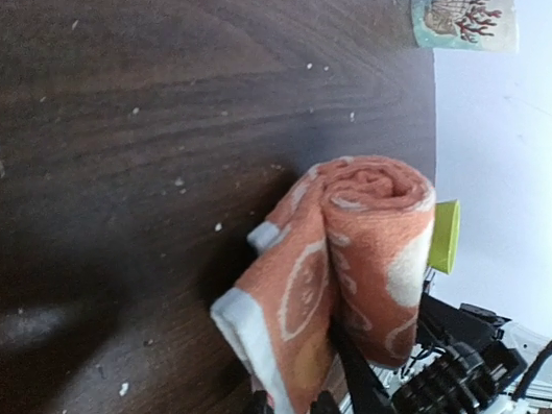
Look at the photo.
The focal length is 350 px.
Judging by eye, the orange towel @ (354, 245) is 6.2 inches from the camera.
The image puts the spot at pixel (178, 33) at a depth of 4.5 inches.
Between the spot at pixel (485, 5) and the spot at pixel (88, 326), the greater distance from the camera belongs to the spot at pixel (485, 5).
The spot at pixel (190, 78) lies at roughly 4.8 inches from the camera.
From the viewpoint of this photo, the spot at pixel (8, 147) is 2.8 inches away.
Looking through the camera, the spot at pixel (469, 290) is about 24.2 inches away.
